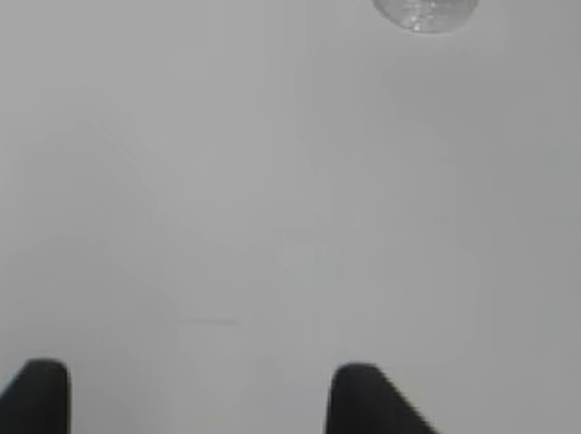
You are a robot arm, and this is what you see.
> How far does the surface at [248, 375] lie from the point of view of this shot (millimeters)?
370mm, roughly.
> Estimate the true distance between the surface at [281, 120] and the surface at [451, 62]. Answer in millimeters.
It's about 115mm.
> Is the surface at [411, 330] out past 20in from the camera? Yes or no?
no
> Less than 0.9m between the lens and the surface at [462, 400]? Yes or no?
yes
